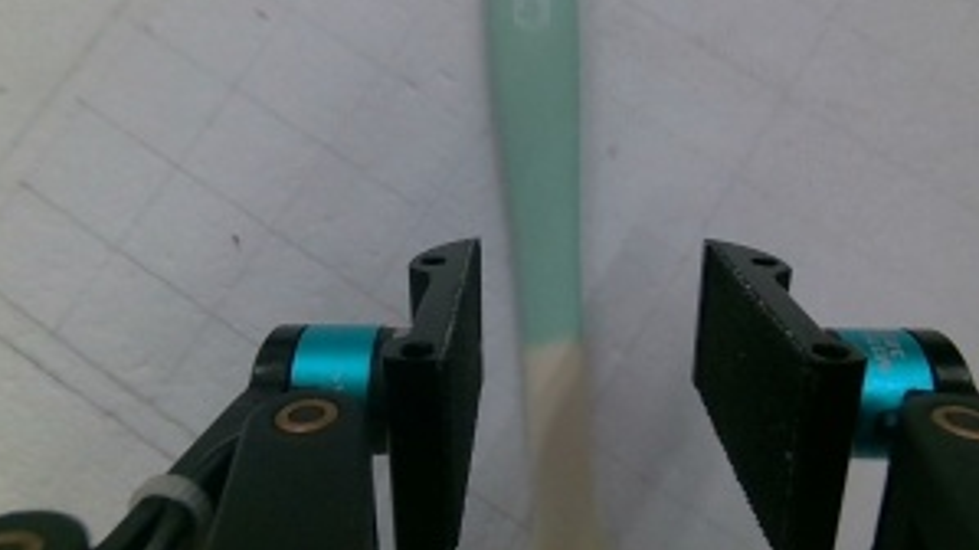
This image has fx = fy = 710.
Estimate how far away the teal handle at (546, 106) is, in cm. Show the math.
Actual size ≈ 1.6 cm
Edges: (497, 108), (579, 106)
Apparent size = √((579 − 497)² + (108 − 106)²) = 82 px
Distance = focal length × actual size / apparent size = 710 × 1.6 / 82 = 13.9 cm
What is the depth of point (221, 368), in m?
0.135
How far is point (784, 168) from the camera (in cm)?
14.2
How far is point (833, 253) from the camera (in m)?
0.139
